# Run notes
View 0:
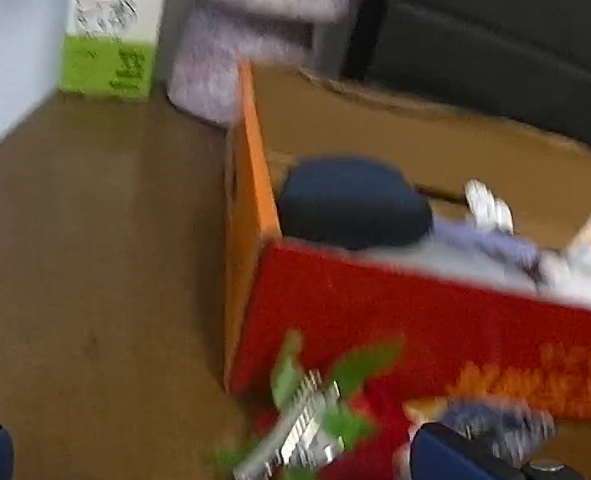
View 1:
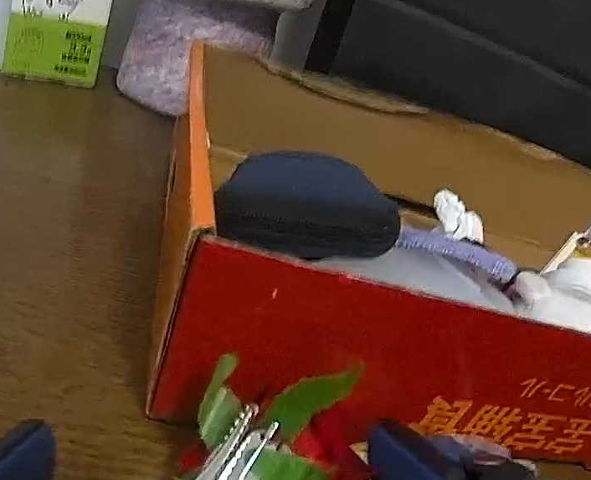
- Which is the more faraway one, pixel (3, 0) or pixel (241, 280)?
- Pixel (3, 0)
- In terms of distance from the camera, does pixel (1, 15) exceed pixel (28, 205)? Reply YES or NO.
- YES
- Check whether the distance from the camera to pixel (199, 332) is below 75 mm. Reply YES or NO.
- NO
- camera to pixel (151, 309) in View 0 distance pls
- 267 mm
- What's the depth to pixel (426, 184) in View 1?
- 416 mm
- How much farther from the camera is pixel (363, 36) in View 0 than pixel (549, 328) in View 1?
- 289 mm
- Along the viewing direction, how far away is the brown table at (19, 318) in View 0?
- 240 mm
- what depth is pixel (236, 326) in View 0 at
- 224 mm
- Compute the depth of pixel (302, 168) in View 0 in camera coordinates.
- 311 mm
